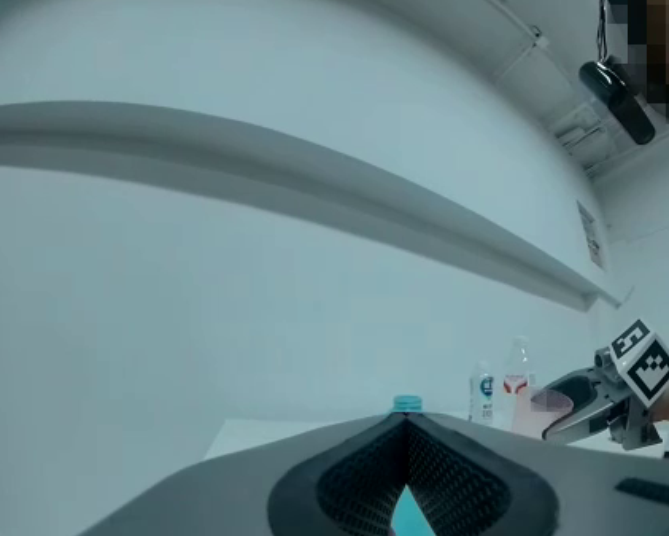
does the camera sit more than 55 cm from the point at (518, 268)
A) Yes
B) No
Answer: A
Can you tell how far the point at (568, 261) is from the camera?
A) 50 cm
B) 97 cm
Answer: B
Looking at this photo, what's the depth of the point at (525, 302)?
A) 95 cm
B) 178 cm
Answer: A
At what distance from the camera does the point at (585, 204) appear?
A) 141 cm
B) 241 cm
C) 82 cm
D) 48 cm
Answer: A
